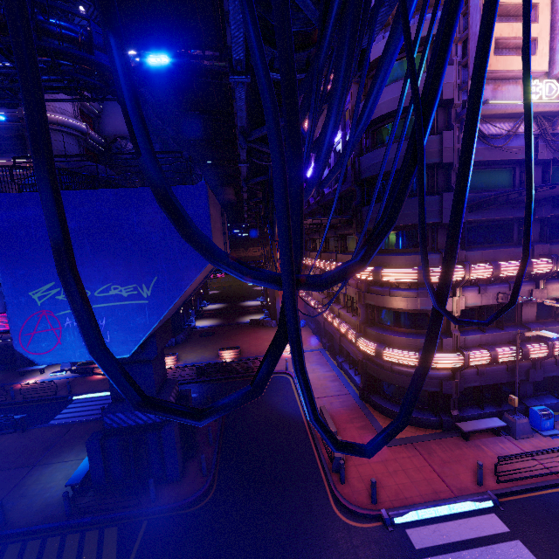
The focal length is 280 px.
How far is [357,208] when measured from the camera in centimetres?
1773

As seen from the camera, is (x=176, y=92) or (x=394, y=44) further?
(x=176, y=92)

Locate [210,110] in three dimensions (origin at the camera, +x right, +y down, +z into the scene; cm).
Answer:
(-397, -968, 1600)

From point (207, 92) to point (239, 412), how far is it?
766 inches

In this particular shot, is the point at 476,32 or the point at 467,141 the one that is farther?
the point at 476,32

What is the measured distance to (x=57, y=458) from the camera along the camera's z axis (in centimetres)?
1581

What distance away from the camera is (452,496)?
11898mm

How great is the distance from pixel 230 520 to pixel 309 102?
15039 mm

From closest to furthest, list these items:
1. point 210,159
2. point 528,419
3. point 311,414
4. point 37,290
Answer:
point 311,414
point 37,290
point 528,419
point 210,159

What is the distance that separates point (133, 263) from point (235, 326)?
31130mm

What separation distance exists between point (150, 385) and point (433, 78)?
1568cm

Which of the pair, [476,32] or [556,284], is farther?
[556,284]

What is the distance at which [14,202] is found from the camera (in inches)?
373

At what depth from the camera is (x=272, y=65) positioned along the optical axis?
4.76m

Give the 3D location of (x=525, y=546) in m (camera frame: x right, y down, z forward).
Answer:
(8.81, 9.56, 10.02)

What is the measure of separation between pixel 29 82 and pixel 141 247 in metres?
9.42

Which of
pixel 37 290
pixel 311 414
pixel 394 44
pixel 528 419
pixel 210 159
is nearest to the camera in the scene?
pixel 311 414

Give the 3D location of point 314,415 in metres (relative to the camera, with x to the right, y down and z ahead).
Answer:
(0.20, 0.77, 1.59)

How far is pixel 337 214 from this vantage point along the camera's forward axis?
2253 cm

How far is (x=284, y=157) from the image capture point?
55.0 inches

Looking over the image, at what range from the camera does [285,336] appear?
68.7 inches

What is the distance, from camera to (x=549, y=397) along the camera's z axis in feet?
56.0
